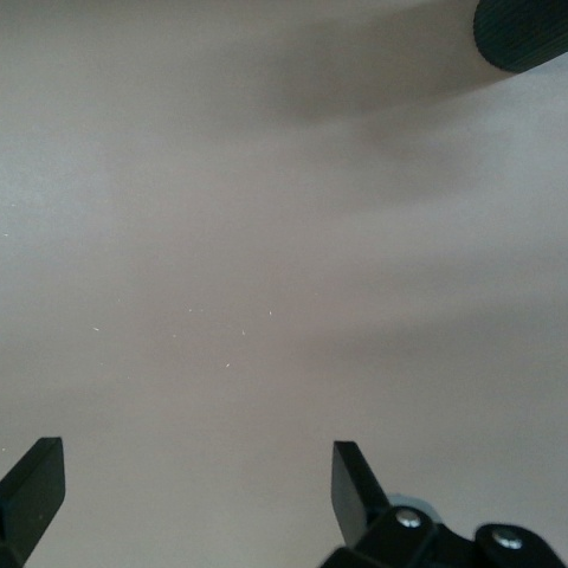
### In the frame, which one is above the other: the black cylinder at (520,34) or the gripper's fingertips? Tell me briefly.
In the frame, the black cylinder at (520,34) is above the gripper's fingertips.

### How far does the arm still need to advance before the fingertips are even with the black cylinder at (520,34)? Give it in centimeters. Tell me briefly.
25.3 cm from the fingertips.

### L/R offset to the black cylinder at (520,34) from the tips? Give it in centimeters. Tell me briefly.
It's 26.0 cm right.

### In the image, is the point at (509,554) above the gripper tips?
No.

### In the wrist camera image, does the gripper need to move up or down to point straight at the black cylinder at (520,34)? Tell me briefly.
Move the hand up.

